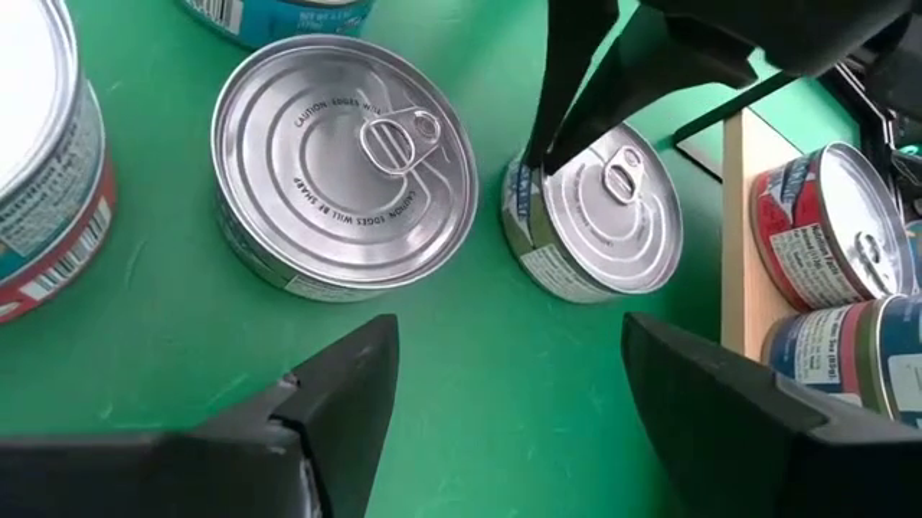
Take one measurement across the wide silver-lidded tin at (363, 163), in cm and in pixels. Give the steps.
True size ≈ 8.5 cm
Edge pixels: (218, 185), (470, 147)
Size in the image = √((470 - 218)² + (185 - 147)²) = 255 px
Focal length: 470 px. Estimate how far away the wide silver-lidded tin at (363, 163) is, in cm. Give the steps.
Depth = focal length · true size / size in the image = 470 · 8.5 / 255 = 15.7 cm
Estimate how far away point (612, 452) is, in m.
0.211
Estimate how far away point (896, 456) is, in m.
0.045
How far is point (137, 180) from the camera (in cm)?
14.4
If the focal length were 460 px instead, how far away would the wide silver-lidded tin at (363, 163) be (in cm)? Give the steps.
Depth = focal length · true size / size in the image = 460 · 8.5 / 255 = 15.3 cm
